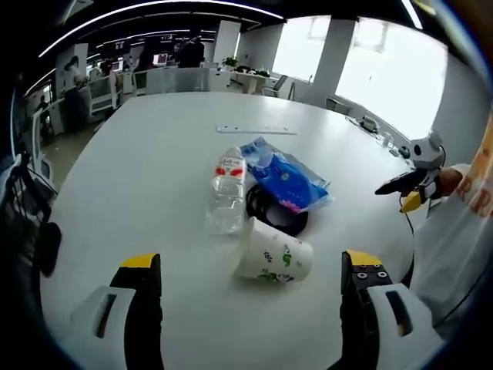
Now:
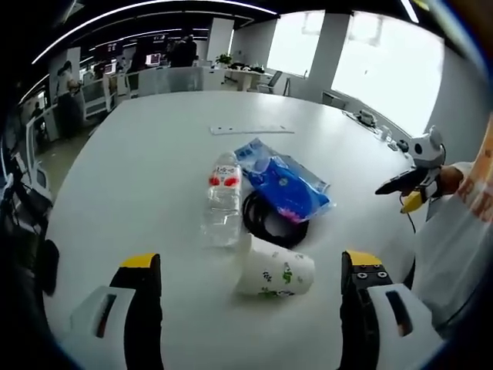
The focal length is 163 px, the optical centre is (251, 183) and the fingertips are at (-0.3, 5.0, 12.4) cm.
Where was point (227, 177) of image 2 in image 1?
[233, 168]
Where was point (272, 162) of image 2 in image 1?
[275, 158]
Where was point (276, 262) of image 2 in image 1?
[276, 244]
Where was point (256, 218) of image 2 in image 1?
[258, 208]
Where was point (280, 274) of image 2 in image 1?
[280, 256]
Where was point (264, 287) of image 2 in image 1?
[265, 269]
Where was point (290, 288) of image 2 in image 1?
[289, 272]
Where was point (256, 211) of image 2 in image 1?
[258, 202]
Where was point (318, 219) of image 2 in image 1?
[317, 211]
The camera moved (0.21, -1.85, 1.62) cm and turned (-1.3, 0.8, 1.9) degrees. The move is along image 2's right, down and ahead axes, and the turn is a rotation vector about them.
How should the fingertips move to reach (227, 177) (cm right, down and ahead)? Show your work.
Match in image 1: (233, 168)
Lens distortion: small
Corrected for the turn = (233, 168) rotated by (1.3, -0.8, -1.9) degrees = (230, 165)
Parallax in y = 165 - 177 = -12 px
Pixels from centre = 165 - 183 = -18 px
Depth = (focal length × move down - pixels from centre × move ahead) / parallax = (163 × (-1.85) - (-18) × 1.62) / (-12) = (-301.55 - (-29.16)) / (-12) = -272.39 / (-12) = 22.7 cm
Right of the camera = (x - centre x) × depth / focal length = (227 - 251) × 22.7 / 163 = -3.3 cm
Down from the camera = (y - centre y) × depth / focal length = (177 - 183) × 22.7 / 163 = -0.8 cm
From the fingertips = (right, down, depth) - fingertips = (-3.3, -0.8, 22.7) - (-0.3, 5.0, 12.4) = (-3.0, -5.8, 10.3) cm
Between the fingers? no
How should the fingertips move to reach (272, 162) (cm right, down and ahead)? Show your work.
Match in image 1: (275, 158)
Lens distortion: small
Corrected for the turn = (275, 158) rotated by (1.3, -0.8, -1.9) degrees = (272, 154)
Parallax in y = 154 - 162 = -8 px, too small to triangulate
Estimated depth ≈ 28.4 cm
Right of the camera = (x - centre x) × depth / focal length = (272 - 251) × 28.4 / 163 = 3.7 cm
Down from the camera = (y - centre y) × depth / focal length = (162 - 183) × 28.4 / 163 = -3.7 cm
From the fingertips = (right, down, depth) - fingertips = (3.7, -3.7, 28.4) - (-0.3, 5.0, 12.4) = (4.0, -8.7, 16.0) cm
Between the fingers? no
